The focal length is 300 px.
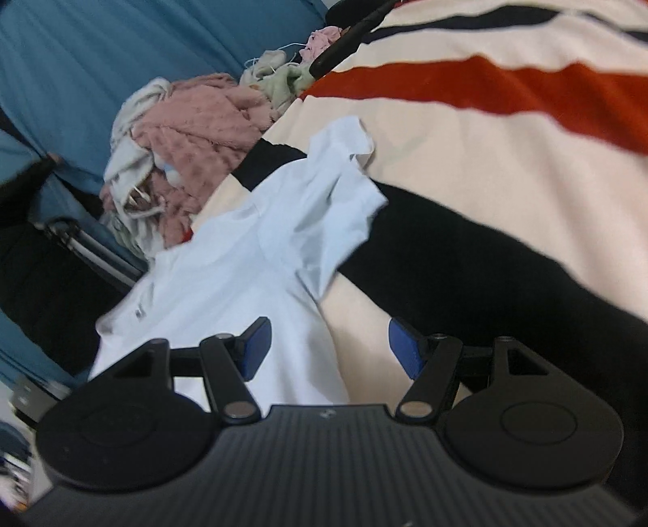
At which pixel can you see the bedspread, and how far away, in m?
(506, 122), 0.202 m

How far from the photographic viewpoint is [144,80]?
1.078 metres

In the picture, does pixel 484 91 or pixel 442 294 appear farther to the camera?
pixel 484 91

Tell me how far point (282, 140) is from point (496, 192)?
0.369 metres

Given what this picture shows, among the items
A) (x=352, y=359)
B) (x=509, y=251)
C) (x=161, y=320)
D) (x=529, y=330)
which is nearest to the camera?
(x=529, y=330)

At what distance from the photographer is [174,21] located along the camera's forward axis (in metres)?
0.979

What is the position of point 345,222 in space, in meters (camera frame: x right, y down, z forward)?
(0.014, -0.028, 0.262)

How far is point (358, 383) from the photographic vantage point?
0.597 feet

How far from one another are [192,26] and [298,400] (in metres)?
1.575

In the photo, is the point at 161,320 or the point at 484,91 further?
the point at 161,320

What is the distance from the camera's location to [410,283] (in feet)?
0.653

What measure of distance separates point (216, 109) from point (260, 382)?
3.153 feet

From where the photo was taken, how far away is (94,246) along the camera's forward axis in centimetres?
114.4

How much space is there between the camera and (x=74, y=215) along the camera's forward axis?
3.784 feet

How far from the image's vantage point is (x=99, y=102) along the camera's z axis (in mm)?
1014

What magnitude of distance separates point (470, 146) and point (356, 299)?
0.521ft

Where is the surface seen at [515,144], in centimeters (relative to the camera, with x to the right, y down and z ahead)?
(14.4, -8.5, 18.9)

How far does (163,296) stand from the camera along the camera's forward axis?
1.253 feet
